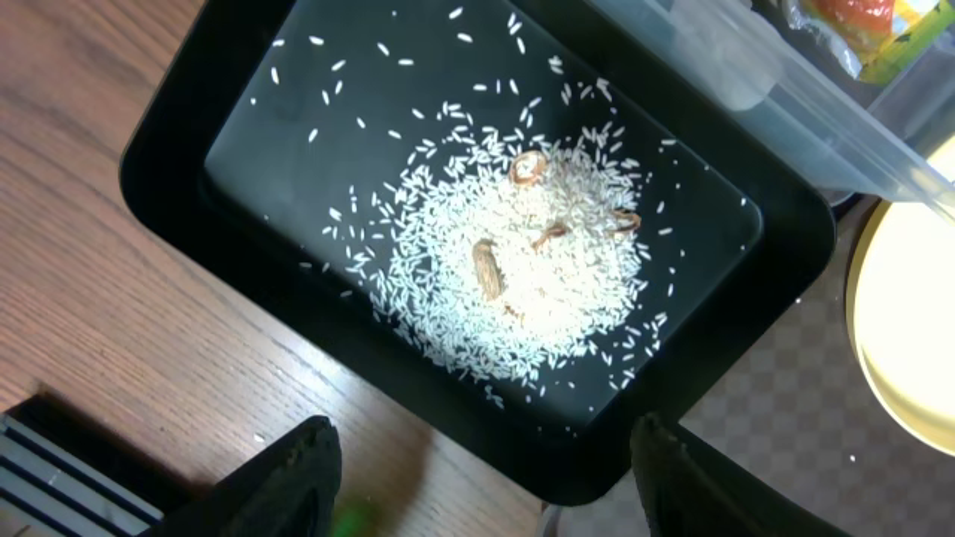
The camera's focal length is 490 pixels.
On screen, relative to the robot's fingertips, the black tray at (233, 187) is higher.
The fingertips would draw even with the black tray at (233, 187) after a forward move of 170 mm.
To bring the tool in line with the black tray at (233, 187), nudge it left.
